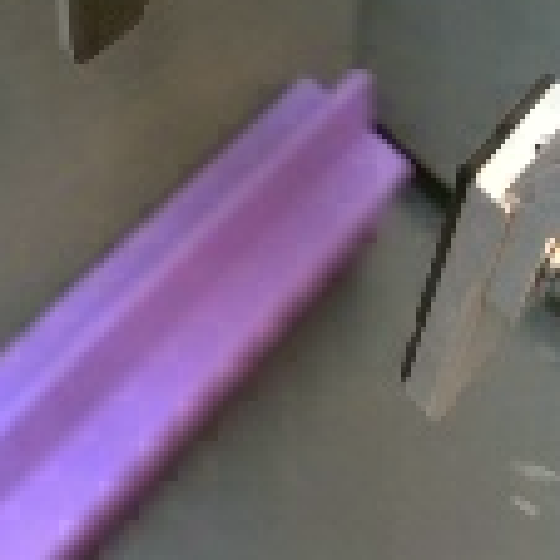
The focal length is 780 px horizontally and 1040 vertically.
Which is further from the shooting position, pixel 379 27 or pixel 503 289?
pixel 379 27

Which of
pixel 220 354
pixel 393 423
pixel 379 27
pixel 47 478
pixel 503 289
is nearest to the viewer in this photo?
pixel 503 289

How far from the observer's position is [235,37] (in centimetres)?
24.6

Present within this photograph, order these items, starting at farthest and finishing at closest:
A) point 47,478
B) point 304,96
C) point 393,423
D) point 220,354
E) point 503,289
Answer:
point 304,96
point 393,423
point 220,354
point 47,478
point 503,289

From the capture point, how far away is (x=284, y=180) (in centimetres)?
22.4

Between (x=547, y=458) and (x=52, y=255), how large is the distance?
0.481 feet

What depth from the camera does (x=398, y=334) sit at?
0.797 feet

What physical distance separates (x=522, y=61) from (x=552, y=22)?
0.01 m

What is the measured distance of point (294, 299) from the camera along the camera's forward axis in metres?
0.22

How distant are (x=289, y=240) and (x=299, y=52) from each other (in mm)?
62

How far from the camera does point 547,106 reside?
0.372 ft

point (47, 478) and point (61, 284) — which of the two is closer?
point (47, 478)

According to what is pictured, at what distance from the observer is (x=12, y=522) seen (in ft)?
0.57

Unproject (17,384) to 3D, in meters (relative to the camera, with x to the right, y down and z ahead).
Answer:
(-0.064, 0.019, 0.182)

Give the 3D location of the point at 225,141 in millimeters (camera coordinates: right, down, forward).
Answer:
(-18, -33, 246)

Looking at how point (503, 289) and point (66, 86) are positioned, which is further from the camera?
point (66, 86)

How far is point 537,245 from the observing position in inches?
4.31

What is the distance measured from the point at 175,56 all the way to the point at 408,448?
0.361ft

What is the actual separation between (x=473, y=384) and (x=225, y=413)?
74 millimetres

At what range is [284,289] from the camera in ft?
0.71

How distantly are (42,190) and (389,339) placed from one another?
108 millimetres

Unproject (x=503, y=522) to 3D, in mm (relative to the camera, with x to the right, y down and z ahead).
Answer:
(60, 50, 215)

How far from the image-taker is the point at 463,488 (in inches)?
8.65
